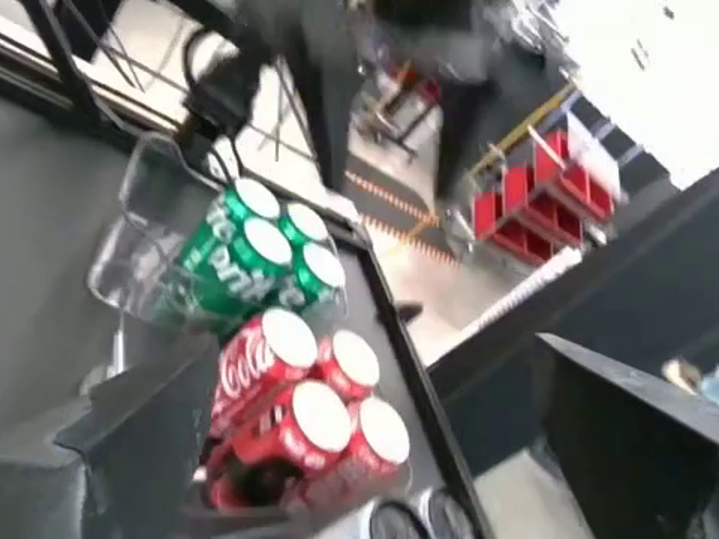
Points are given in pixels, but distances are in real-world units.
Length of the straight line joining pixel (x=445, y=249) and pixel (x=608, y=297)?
About 2.48 metres apart.
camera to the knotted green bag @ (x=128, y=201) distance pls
No knotted green bag in view, so I can't say.
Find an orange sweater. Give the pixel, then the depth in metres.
I don't see any orange sweater in this image.
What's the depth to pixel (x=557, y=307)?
Roughly 1.47 metres.
